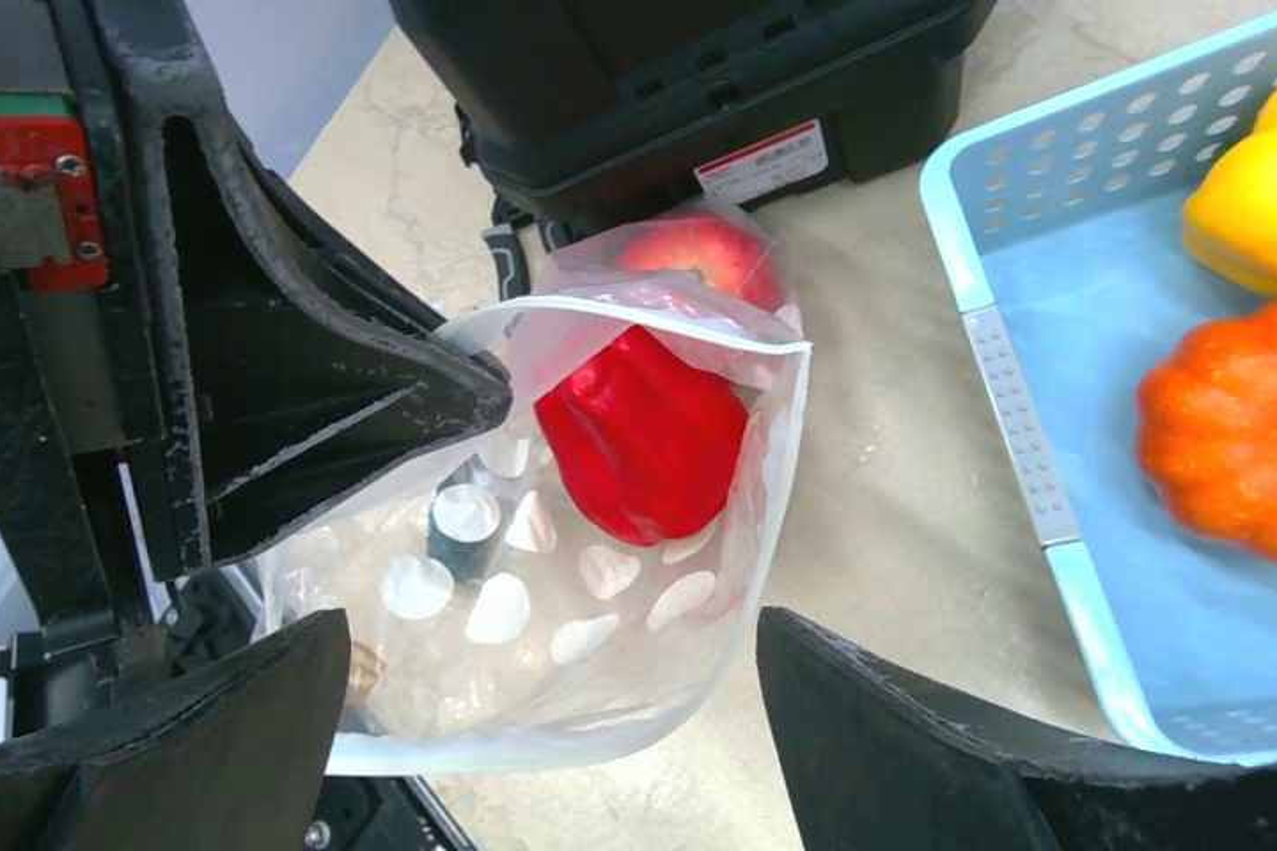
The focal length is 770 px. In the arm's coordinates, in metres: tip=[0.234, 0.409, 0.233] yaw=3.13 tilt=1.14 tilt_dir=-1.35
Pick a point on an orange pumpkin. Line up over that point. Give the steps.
Orange pumpkin: pixel (1215, 447)
Going straight down, the gripper lands at: (779, 672)
Gap right in the picture ≈ 0.153 m
Gap up in the picture ≈ 0.059 m
Picture right, in the arm's axes = (cos(yaw), sin(yaw)) = (cos(3.13), sin(3.13)) = (-1.000, 0.012)
Picture up, in the arm's axes = (-sin(yaw), cos(yaw)) = (-0.012, -1.000)
Move = gap right × picture right + gap up × picture up = 0.153 × (-1.000, 0.012) + 0.059 × (-0.012, -1.000) = (-0.154, -0.057) m
Target = tip + move = (0.234, 0.409) + (-0.154, -0.057) = (0.080, 0.352) m
Distance to move = √((-0.154)² + (-0.057)²) = 0.164 m
Lined up before moving (within 0.02 m)? 0.164 ≥ 0.02, so no
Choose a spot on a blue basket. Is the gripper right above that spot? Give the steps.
Blue basket: pixel (1054, 187)
Going straight down, the gripper lands at: (779, 672)
Gap right in the picture ≈ 0.134 m
Gap up in the picture ≈ 0.173 m
Picture right, in the arm's axes = (cos(yaw), sin(yaw)) = (cos(3.13), sin(3.13)) = (-1.000, 0.012)
Picture up, in the arm's axes = (-sin(yaw), cos(yaw)) = (-0.012, -1.000)
Move = gap right × picture right + gap up × picture up = 0.134 × (-1.000, 0.012) + 0.173 × (-0.012, -1.000) = (-0.136, -0.171) m
Target = tip + move = (0.234, 0.409) + (-0.136, -0.171) = (0.098, 0.238) m
Distance to move = √((-0.136)² + (-0.171)²) = 0.218 m
Lined up (within 0.02 m)? 0.218 ≥ 0.02, so no
